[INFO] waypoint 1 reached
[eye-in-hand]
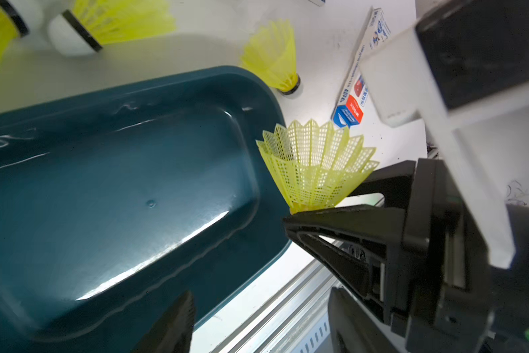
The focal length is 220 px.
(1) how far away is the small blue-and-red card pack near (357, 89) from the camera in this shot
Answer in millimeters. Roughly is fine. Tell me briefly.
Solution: It's about 341mm away.
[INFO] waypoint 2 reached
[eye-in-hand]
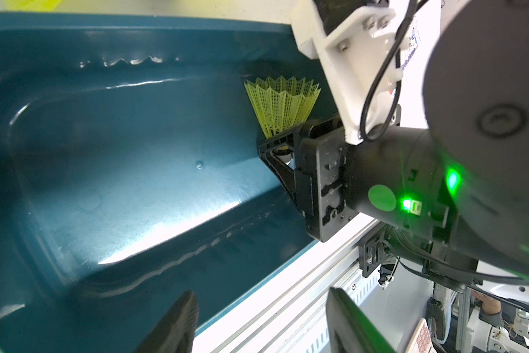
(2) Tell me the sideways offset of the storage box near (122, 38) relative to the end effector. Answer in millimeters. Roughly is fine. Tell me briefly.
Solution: 67mm left or so.
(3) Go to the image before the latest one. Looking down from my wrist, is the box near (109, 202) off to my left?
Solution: yes
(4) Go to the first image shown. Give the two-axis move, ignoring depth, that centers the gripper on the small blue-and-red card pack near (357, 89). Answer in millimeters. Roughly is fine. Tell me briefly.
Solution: Roughly 140mm right and 40mm up.
